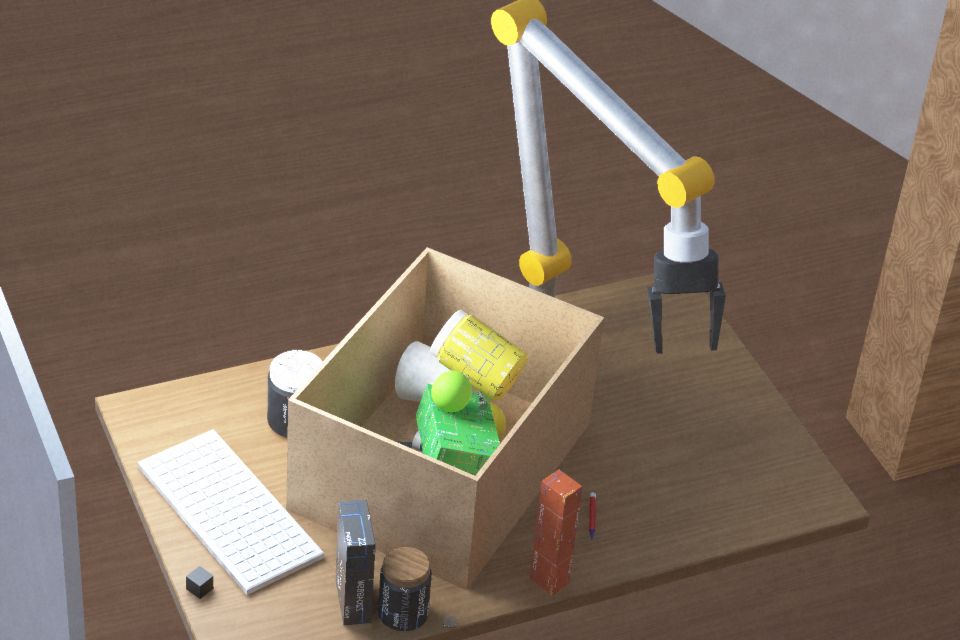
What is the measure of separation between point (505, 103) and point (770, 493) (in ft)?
8.209

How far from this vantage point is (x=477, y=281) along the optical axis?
11.053 feet

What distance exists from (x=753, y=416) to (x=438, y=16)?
2.724 meters

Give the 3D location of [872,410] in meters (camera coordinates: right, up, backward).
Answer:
(0.840, -0.194, -4.768)

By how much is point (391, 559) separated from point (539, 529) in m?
0.216

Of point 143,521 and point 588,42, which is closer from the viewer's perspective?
point 143,521

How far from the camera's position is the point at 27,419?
2.735 meters

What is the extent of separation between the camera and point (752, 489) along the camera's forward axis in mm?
3358

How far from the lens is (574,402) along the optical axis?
3.318 meters

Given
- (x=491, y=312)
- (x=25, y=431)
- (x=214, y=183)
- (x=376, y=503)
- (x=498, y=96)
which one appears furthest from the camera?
(x=498, y=96)

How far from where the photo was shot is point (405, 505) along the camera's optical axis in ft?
10.245

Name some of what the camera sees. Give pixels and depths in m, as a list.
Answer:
- block (199, 582): 3.104 m
- jar (404, 589): 3.039 m

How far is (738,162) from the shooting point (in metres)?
5.571

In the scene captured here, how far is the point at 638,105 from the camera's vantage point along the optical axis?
572.6 cm

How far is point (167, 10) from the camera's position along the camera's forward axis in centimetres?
590.1

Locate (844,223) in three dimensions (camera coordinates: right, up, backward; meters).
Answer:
(0.885, 0.234, -5.414)

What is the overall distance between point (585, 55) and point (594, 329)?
106.48 inches

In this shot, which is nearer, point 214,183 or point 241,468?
point 241,468
